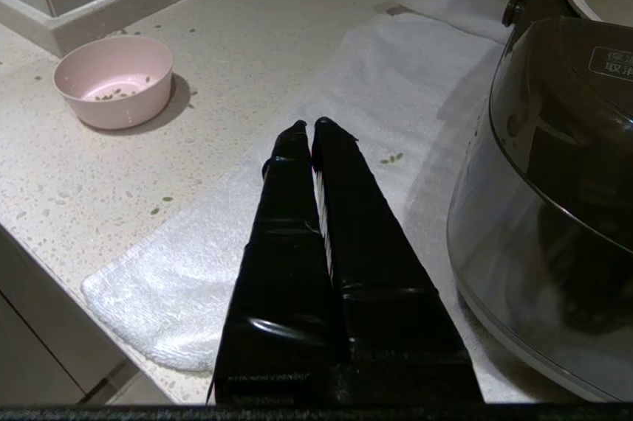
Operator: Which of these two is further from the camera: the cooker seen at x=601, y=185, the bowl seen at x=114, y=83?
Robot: the bowl
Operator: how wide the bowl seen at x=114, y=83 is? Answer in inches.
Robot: 4.7 in
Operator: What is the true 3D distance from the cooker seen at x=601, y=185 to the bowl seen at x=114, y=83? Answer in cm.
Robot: 47.9 cm
